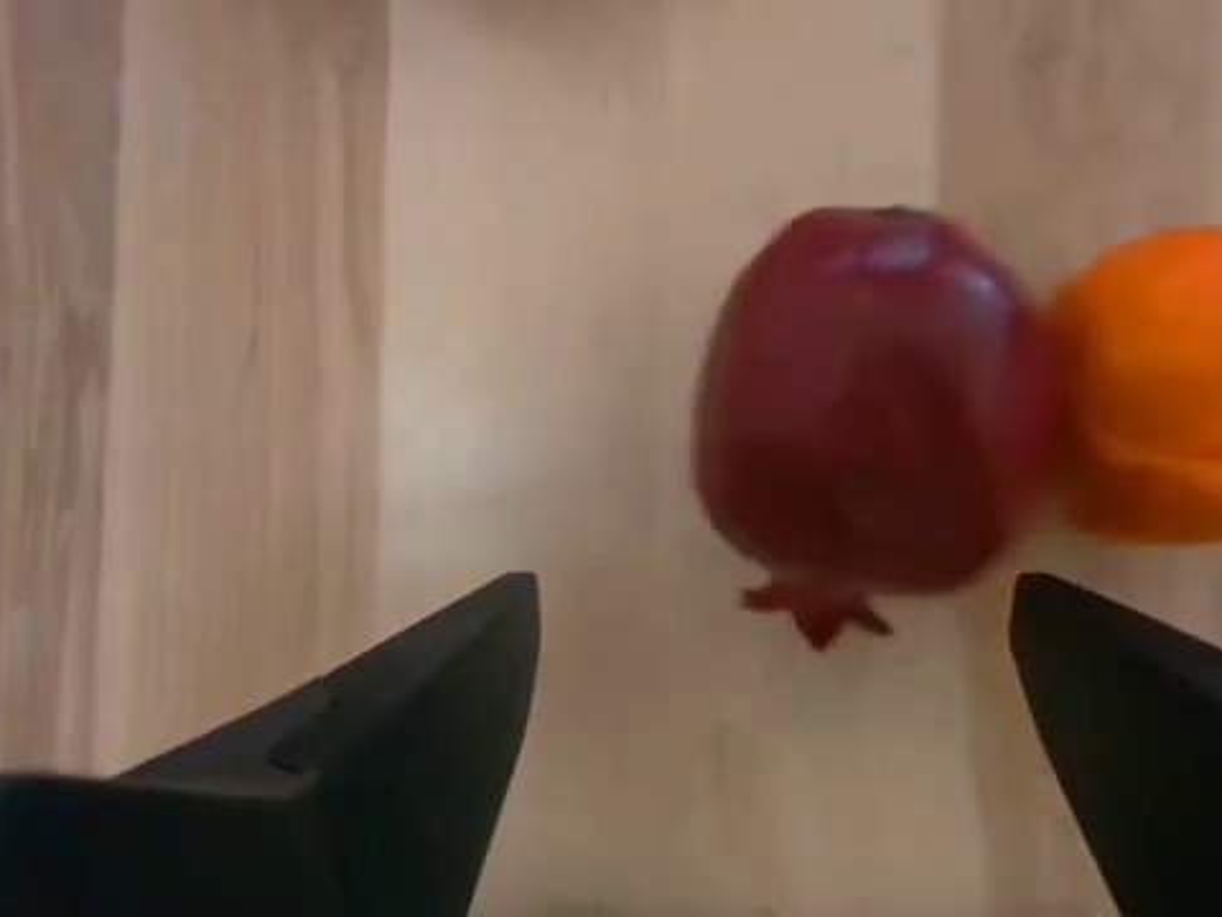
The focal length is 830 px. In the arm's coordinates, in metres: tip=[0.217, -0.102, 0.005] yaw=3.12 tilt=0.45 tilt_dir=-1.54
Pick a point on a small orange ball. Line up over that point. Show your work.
Small orange ball: pixel (1215, 383)
Spot straight below the gripper: (783, 600)
Gap right in the image ≈ 0.048 m
Gap up in the image ≈ 0.027 m
Image right, in the arm's axes = (cos(yaw), sin(yaw)) = (cos(3.12), sin(3.12)) = (-1.000, 0.022)
Image up, in the arm's axes = (-sin(yaw), cos(yaw)) = (-0.022, -1.000)
Move = gap right × image right + gap up × image up = 0.048 × (-1.000, 0.022) + 0.027 × (-0.022, -1.000) = (-0.049, -0.026) m
Goal = tip + move = (0.217, -0.102) + (-0.049, -0.026) = (0.168, -0.128) m
Length of the move = √((-0.049)² + (-0.026)²) = 0.055 m
Lined up before the move (within 0.02 m)? 0.055 ≥ 0.02, so no
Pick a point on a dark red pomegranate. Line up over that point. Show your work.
Dark red pomegranate: pixel (877, 403)
Spot straight below the gripper: (783, 600)
Gap right in the image ≈ 0.009 m
Gap up in the image ≈ 0.023 m
Image right, in the arm's axes = (cos(yaw), sin(yaw)) = (cos(3.12), sin(3.12)) = (-1.000, 0.022)
Image up, in the arm's axes = (-sin(yaw), cos(yaw)) = (-0.022, -1.000)
Move = gap right × image right + gap up × image up = 0.009 × (-1.000, 0.022) + 0.023 × (-0.022, -1.000) = (-0.010, -0.023) m
Goal = tip + move = (0.217, -0.102) + (-0.010, -0.023) = (0.207, -0.125) m
Length of the move = √((-0.010)² + (-0.023)²) = 0.025 m
Lined up before the move (within 0.02 m)? 0.025 ≥ 0.02, so no
